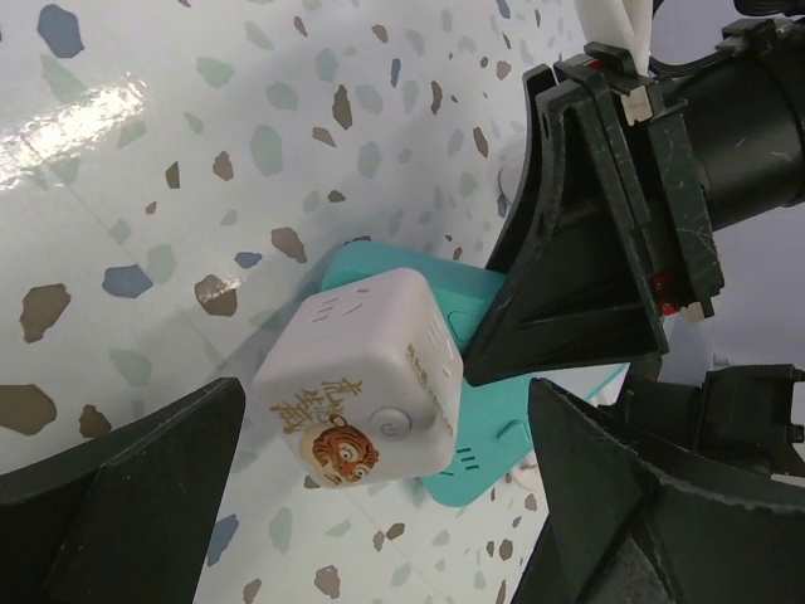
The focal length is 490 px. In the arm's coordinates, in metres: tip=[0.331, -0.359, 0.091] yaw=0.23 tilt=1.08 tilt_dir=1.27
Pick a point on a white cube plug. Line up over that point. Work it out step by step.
White cube plug: at (357, 384)
Going straight down, the gripper lands at: (383, 387)
Error right in the picture: about -0.005 m
Error up in the picture: about 0.001 m
Picture right, in the arm's axes = (cos(yaw), sin(yaw)) = (cos(0.23), sin(0.23)) = (0.974, 0.228)
Picture up, in the arm's axes = (-sin(yaw), cos(yaw)) = (-0.228, 0.974)
Move = error right * picture right + error up * picture up = -0.005 * (0.974, 0.228) + 0.001 * (-0.228, 0.974) = (-0.005, 0.000) m
Target = tip + move = (0.331, -0.359) + (-0.005, 0.000) = (0.326, -0.359) m
Distance to move = sqrt((-0.005)^2 + 0.000^2) = 0.005 m
Lined up before the move (within 0.02 m)? 0.005 < 0.02, so yes
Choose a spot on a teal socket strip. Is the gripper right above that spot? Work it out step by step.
Teal socket strip: at (484, 456)
Going straight down, the gripper lands at: (383, 387)
Error right in the picture: about 0.097 m
Error up in the picture: about -0.046 m
Picture right, in the arm's axes = (cos(yaw), sin(yaw)) = (cos(0.23), sin(0.23)) = (0.974, 0.228)
Picture up, in the arm's axes = (-sin(yaw), cos(yaw)) = (-0.228, 0.974)
Move = error right * picture right + error up * picture up = 0.097 * (0.974, 0.228) + (-0.046) * (-0.228, 0.974) = (0.105, -0.023) m
Target = tip + move = (0.331, -0.359) + (0.105, -0.023) = (0.436, -0.382) m
Distance to move = sqrt(0.105^2 + (-0.023)^2) = 0.107 m
Lined up (within 0.02 m)? 0.107 >= 0.02, so no
